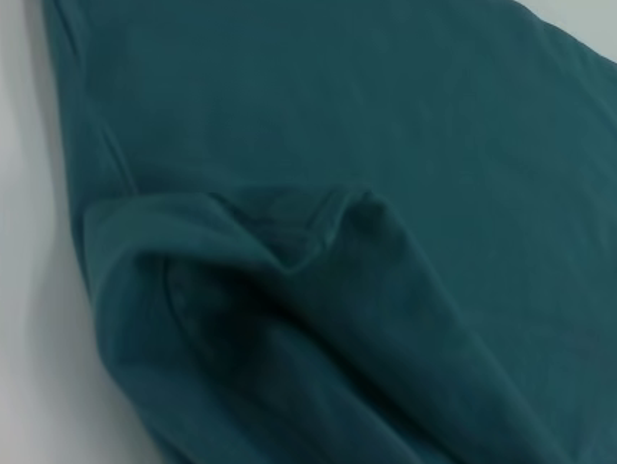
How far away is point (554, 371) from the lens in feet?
1.158

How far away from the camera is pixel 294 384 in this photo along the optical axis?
251 millimetres

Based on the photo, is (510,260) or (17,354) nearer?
(17,354)

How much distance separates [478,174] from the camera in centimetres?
40.8

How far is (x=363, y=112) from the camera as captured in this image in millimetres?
377

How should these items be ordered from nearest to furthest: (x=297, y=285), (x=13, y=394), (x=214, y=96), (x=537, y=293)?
(x=13, y=394) → (x=297, y=285) → (x=214, y=96) → (x=537, y=293)

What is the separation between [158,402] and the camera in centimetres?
22.3

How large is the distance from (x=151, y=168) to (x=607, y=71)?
411mm

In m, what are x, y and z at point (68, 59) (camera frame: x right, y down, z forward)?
(-0.078, -0.056, 0.283)

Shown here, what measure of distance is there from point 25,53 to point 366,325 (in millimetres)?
137

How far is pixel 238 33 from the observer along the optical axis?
1.153 ft

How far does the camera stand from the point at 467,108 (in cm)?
43.9

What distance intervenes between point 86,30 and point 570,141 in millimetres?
296

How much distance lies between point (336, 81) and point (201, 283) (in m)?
0.155

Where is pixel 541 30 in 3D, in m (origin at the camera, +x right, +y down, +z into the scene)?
(0.146, -0.126, 0.558)

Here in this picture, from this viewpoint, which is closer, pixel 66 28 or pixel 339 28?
pixel 66 28

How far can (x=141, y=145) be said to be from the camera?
0.279 meters

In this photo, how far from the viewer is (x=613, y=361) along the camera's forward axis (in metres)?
0.385

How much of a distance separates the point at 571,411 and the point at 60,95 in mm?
223

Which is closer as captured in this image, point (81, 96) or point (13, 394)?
point (13, 394)

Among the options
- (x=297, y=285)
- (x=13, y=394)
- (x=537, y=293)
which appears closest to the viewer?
(x=13, y=394)

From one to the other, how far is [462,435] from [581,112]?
30.6 centimetres

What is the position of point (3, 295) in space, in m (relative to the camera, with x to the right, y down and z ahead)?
(-0.078, 0.016, 0.222)
